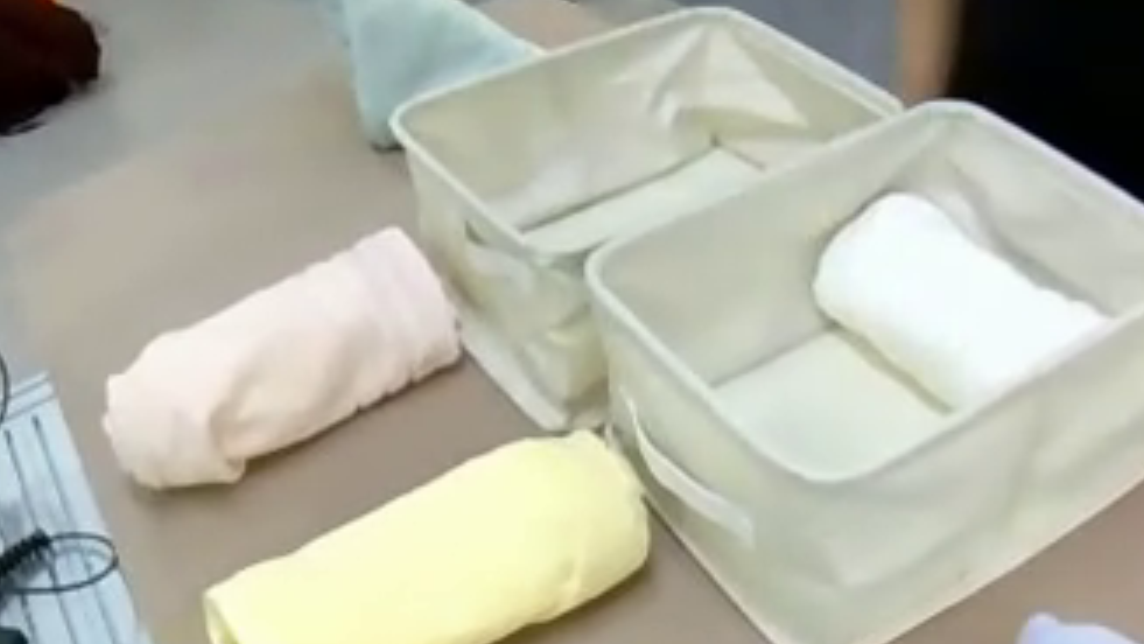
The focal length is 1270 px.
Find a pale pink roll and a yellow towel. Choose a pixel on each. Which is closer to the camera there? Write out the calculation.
Pale pink roll: at (323, 344), depth ≈ 77.6 cm
Yellow towel: at (533, 530), depth ≈ 63.4 cm
Depths: 63.4 < 77.6
Answer: yellow towel
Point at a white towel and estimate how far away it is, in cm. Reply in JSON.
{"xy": [946, 309], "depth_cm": 67.7}
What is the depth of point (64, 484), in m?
1.066
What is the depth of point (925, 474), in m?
0.535
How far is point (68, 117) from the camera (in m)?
3.311
